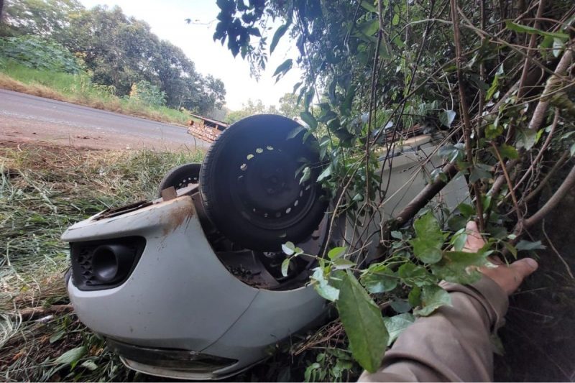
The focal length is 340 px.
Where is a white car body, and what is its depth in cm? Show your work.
Pixel: (200, 287)
Opposite edges: (82, 321), (464, 197)
Apparent size = √((464 - 82)² + (321 - 197)²) = 402 px
Physical size ≈ 188.0 cm
Depth = focal length × physical size / apparent size = 340 × 188.0 / 402 = 159.0 cm
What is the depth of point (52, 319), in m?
2.220
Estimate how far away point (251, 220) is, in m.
1.833
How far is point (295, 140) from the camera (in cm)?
196.3
